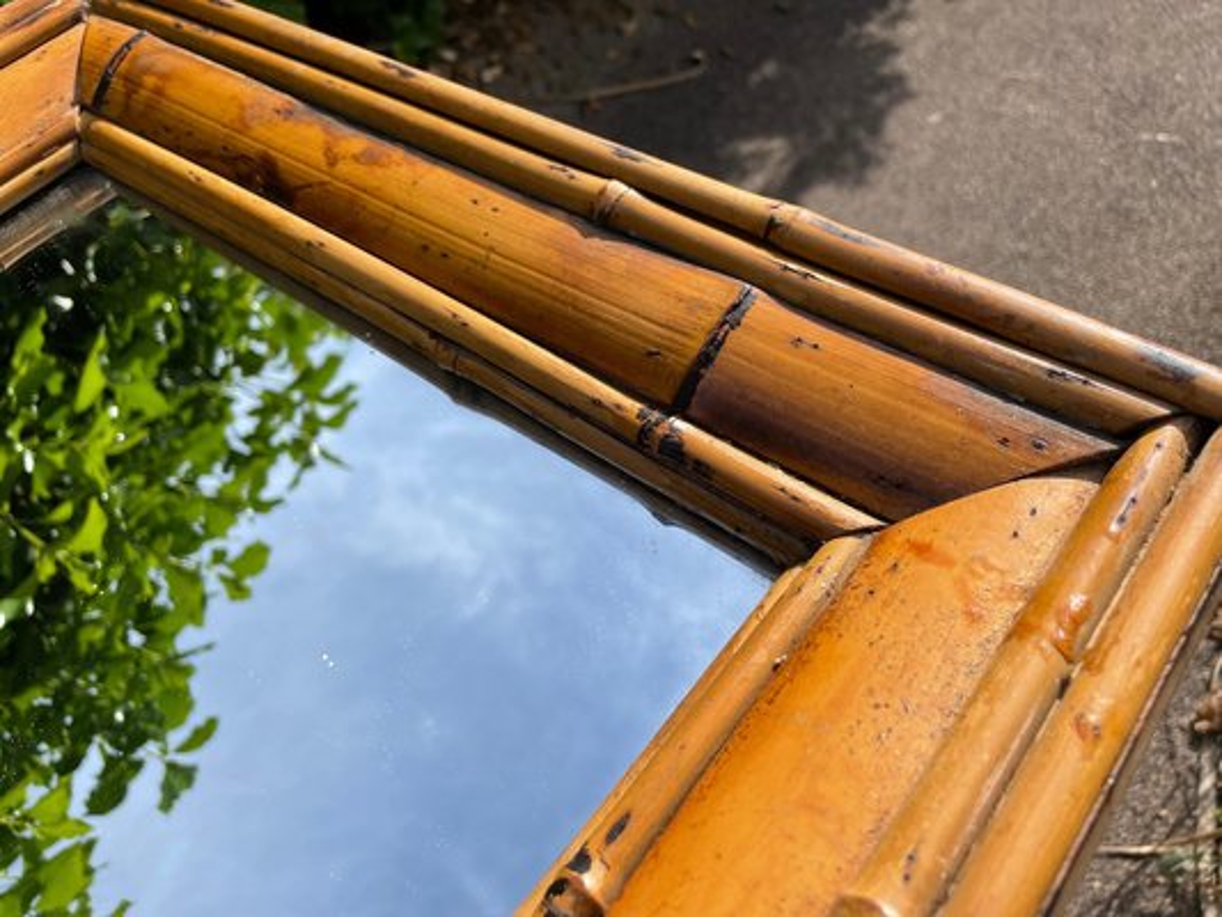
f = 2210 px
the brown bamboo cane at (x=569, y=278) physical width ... 4.2 centimetres
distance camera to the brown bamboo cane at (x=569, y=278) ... 73.6 centimetres
